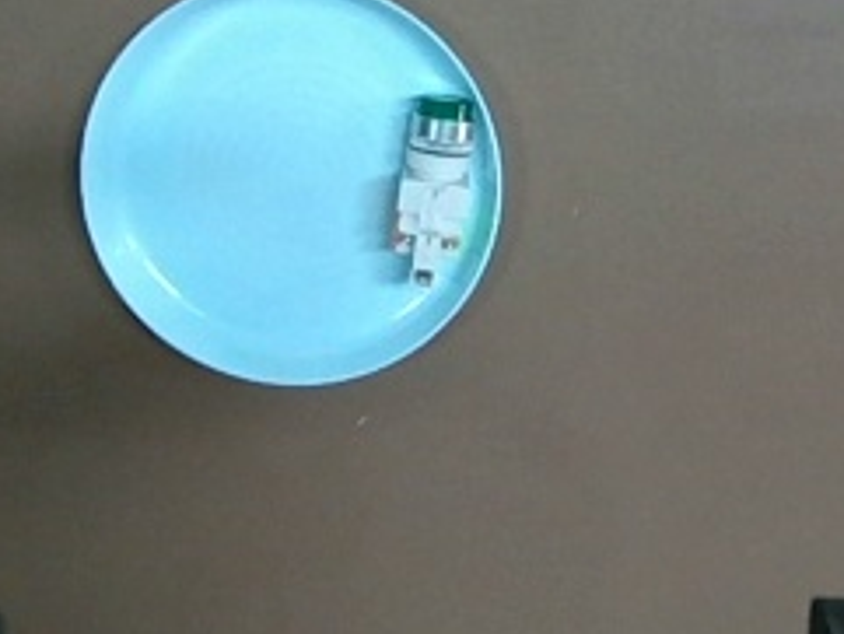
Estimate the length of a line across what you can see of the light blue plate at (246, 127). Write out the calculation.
Physical size: about 18.4 cm
Edge pixels: (82, 180), (499, 180)
Size in the image = 499 - 82 = 417 px
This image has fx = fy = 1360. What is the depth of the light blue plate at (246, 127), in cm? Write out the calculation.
Depth = focal length * physical size / size in the image = 1360 * 18.4 / 417 = 60.0 cm
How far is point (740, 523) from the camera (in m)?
0.642
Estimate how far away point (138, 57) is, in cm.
59.2
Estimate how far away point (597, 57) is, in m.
0.602
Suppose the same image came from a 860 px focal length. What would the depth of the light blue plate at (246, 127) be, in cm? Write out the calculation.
Depth = focal length * physical size / size in the image = 860 * 18.4 / 417 = 37.9 cm
